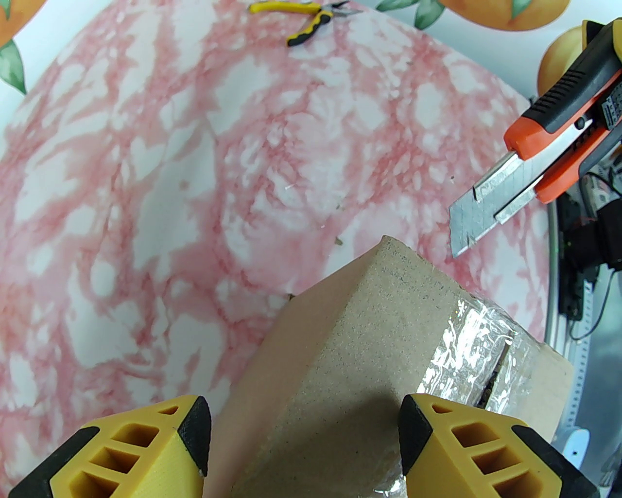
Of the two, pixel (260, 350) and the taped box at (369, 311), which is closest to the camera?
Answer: The taped box at (369, 311) is closer to the camera.
